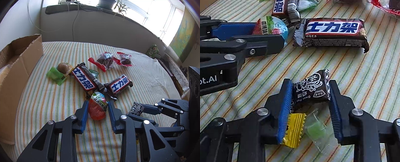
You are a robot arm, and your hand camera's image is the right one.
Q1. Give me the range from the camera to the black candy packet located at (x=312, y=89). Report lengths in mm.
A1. 104 mm.

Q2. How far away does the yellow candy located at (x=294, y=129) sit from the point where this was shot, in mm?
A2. 107 mm.

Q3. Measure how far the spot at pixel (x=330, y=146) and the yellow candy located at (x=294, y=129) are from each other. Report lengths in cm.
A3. 3 cm.

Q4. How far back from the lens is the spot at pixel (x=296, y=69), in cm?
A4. 14 cm.

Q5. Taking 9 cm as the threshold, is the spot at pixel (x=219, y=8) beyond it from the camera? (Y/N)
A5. Y.

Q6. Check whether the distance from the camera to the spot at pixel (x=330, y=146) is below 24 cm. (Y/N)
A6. Y.

